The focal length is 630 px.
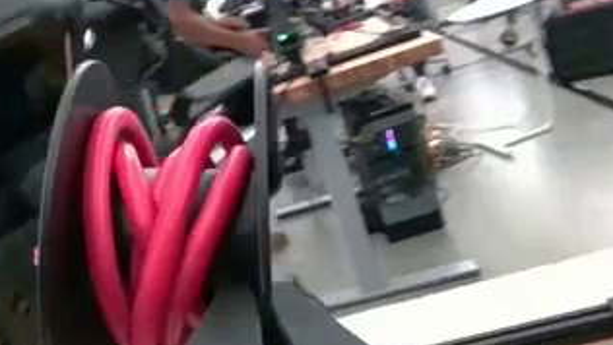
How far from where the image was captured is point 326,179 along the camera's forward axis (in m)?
2.122

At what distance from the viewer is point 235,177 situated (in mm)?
110

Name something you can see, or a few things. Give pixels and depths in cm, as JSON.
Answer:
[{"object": "coil", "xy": [154, 231], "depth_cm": 10.7}]

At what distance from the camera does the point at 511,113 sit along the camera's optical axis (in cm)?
359.3

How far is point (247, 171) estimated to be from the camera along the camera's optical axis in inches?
4.43

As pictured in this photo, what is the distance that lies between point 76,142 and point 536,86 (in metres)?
4.052

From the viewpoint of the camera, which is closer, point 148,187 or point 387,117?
point 148,187

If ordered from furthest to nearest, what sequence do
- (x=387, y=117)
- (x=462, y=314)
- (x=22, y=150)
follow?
1. (x=387, y=117)
2. (x=462, y=314)
3. (x=22, y=150)

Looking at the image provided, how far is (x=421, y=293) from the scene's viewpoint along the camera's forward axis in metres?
2.214

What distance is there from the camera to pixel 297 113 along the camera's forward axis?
1.999 metres

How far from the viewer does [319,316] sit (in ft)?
0.288

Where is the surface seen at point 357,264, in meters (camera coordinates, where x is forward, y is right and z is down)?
(2.264, 0.171, 0.326)

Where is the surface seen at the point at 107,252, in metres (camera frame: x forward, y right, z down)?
(0.105, -0.035, 0.014)

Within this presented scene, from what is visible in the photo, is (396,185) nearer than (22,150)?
No

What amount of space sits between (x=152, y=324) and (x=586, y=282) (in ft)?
1.981

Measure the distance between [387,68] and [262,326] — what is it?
1.904 meters

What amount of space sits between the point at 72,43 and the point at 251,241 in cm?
10.9

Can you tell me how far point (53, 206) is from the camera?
0.328 ft
